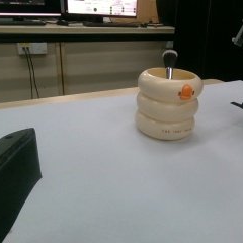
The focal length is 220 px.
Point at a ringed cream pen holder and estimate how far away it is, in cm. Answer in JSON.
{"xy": [167, 102], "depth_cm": 32.2}
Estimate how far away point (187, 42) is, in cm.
146.2
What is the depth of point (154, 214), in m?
0.221
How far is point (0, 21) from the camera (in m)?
1.475
